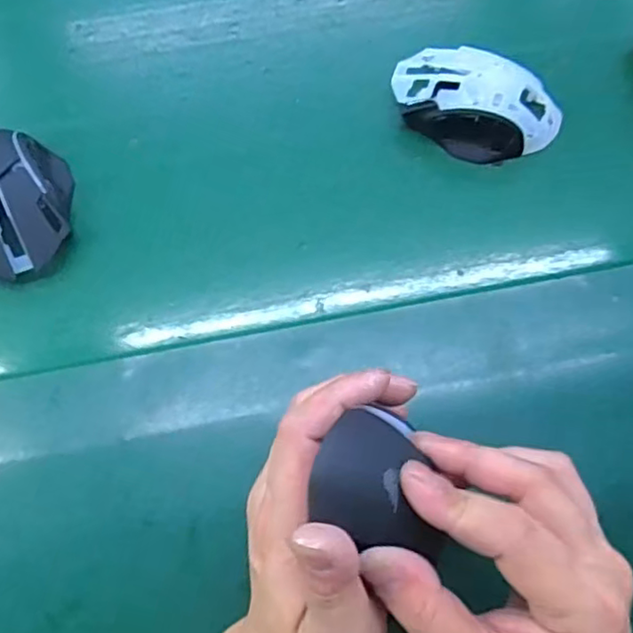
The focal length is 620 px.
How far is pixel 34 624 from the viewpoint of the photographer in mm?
333

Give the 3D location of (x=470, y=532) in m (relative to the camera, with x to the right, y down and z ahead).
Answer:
(0.055, 0.077, 0.223)

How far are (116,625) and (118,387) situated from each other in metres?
0.129

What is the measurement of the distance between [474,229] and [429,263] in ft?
0.131

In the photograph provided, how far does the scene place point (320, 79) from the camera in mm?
456

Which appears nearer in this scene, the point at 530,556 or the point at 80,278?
the point at 530,556

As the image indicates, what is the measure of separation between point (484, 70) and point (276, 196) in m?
0.164

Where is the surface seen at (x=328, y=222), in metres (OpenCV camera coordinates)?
(0.008, -0.063, 0.418)

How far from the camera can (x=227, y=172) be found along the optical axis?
16.87 inches

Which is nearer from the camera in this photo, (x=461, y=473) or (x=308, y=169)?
(x=461, y=473)

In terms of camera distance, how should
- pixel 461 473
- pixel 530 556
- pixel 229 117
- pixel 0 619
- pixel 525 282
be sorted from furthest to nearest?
pixel 229 117 > pixel 525 282 > pixel 0 619 > pixel 461 473 > pixel 530 556

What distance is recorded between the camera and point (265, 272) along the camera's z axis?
40.8 centimetres

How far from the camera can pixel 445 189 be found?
1.400ft

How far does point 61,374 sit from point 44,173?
134 millimetres

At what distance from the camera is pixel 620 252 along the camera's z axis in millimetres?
410

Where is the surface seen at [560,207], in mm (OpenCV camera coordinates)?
(168, -75, 429)

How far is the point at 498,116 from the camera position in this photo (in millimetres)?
415

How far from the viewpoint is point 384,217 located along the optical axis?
421mm

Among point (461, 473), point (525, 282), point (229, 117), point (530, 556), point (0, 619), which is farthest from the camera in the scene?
point (229, 117)

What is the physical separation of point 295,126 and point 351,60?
0.070m

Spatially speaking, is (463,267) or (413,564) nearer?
(413,564)

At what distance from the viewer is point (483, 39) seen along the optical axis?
0.463 meters

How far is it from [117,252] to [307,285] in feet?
0.418
